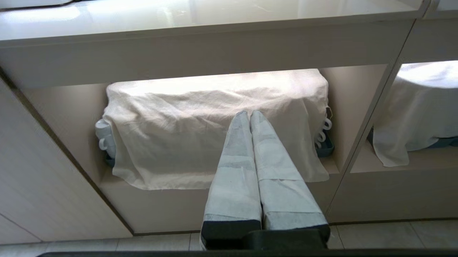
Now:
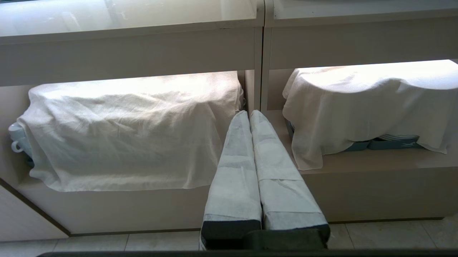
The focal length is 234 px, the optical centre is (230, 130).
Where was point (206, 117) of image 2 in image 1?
[301, 114]
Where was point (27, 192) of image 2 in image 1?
[106, 190]
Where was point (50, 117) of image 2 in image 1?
[134, 114]
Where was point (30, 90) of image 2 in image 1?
[108, 88]
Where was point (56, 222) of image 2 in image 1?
[124, 221]
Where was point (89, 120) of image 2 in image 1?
[176, 117]
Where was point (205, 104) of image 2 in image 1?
[300, 100]
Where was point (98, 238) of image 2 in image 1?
[160, 237]
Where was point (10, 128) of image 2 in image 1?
[97, 125]
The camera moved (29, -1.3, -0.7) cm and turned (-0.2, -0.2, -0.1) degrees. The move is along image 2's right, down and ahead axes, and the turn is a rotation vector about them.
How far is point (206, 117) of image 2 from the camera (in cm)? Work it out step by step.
Match in image 1: (301, 114)
Lens distortion: small
Corrected for the turn = (301, 114) rotated by (0.2, 0.2, 0.1) degrees = (302, 113)
Shift in x = 302 - 206 = 96 px
Pixels from centre = 302 - 230 = 72 px
Depth = (focal length × move right - pixels from centre × move ahead) / shift = (234 × 29 - 72 × (-0.7)) / 96 = (6786 - (-50.4)) / 96 = 6836.4 / 96 = 71.2 cm
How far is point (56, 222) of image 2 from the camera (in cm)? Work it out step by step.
Match in image 1: (124, 221)
Lens distortion: small
Corrected for the turn = (124, 221) rotated by (0.2, 0.2, 0.1) degrees = (125, 220)
Shift in x = 125 - 56 = 69 px
Pixels from centre = 125 - 230 = -105 px
Depth = (focal length × move right - pixels from centre × move ahead) / shift = (234 × 29 - (-105) × (-0.7)) / 69 = (6786 - 73.5) / 69 = 6712.5 / 69 = 97.3 cm
